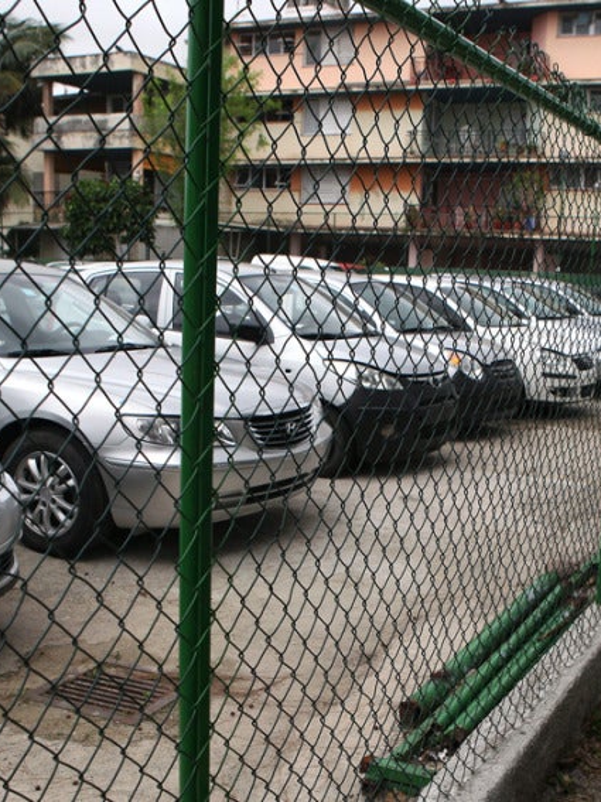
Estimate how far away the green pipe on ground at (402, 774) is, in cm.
271.5
